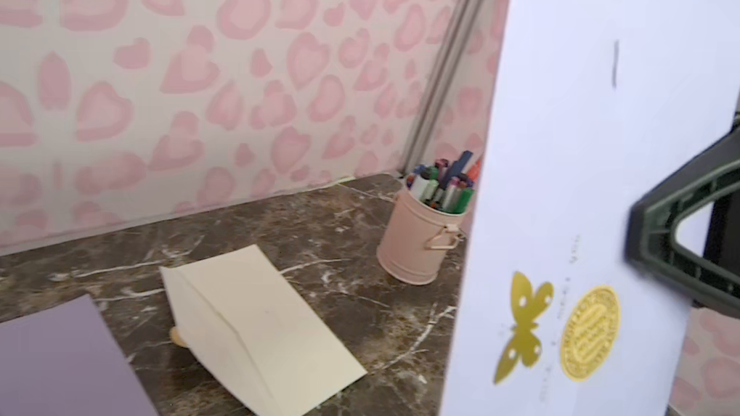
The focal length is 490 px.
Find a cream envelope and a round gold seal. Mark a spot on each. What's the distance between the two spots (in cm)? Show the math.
Cream envelope: pixel (251, 328), depth ≈ 52.2 cm
Round gold seal: pixel (590, 331), depth ≈ 13.5 cm
Offset across the image ≈ 22.3 cm
Depth offset = 52.2 - 13.5 = 38.7 cm
Straight-line distance = √(offset across the image² + depth offset²) = √(22.3² + 38.7²) = 44.7 cm
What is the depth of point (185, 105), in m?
0.583
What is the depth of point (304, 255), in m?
0.649
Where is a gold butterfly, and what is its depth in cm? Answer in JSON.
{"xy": [527, 307], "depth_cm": 11.8}
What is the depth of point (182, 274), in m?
0.548
